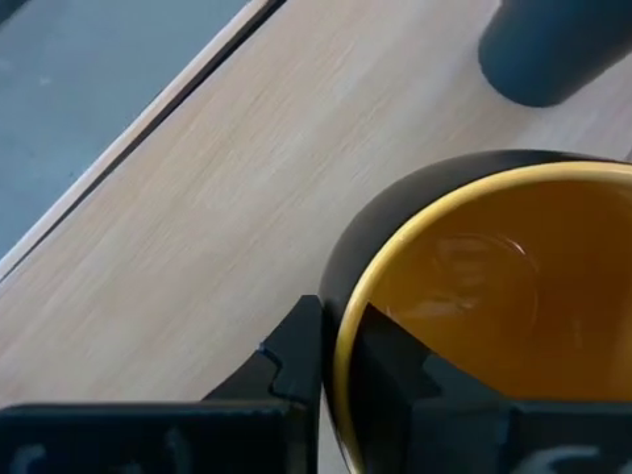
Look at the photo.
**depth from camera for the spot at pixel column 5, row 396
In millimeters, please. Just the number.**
176

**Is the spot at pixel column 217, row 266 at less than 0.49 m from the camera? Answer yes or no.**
yes

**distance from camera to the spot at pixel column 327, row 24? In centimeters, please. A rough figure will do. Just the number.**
24

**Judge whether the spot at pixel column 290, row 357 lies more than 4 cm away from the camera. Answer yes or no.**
yes

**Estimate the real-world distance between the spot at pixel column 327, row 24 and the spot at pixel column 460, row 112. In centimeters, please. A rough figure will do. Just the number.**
9

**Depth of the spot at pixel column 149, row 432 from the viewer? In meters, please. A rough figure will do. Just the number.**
0.03

